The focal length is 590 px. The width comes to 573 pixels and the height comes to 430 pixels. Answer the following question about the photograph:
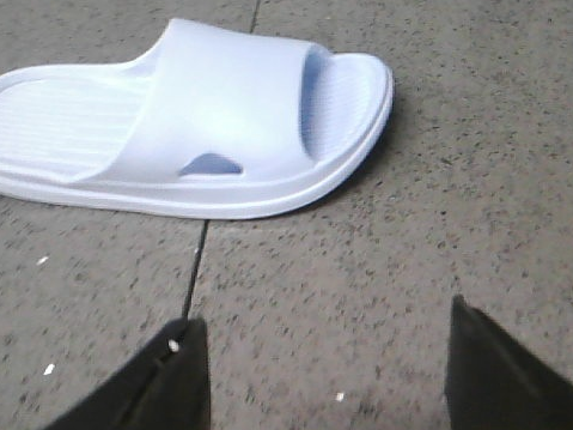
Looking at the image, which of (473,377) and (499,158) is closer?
(473,377)

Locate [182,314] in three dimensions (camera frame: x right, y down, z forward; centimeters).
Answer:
(-4.9, 4.7, 28.2)

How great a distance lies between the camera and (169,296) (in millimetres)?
288

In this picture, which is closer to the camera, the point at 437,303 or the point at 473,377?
the point at 473,377

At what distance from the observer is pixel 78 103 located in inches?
13.32

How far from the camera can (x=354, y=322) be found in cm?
26.7

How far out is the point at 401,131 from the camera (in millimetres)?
333

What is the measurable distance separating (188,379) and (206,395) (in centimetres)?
1.4

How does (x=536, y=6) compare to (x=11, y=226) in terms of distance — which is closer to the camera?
(x=11, y=226)

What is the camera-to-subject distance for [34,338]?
11.20 inches

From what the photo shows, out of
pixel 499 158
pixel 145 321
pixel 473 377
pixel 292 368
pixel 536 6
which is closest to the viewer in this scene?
pixel 473 377

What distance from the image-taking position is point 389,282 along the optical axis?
0.908ft

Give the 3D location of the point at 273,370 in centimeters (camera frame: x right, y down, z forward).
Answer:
(-0.6, 6.8, 25.9)

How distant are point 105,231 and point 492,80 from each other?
0.779ft

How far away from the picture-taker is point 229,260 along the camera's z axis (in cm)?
29.6

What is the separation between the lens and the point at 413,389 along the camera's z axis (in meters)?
0.246

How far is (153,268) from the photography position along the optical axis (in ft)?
0.980

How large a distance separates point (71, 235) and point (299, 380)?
14.7cm

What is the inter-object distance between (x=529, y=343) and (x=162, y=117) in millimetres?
198

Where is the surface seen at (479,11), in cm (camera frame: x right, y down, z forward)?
(12.9, -13.6, 38.6)

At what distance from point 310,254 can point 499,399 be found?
0.205 metres

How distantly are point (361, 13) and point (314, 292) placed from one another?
0.217 meters

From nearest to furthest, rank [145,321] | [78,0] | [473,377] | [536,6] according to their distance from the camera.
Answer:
[473,377], [145,321], [536,6], [78,0]
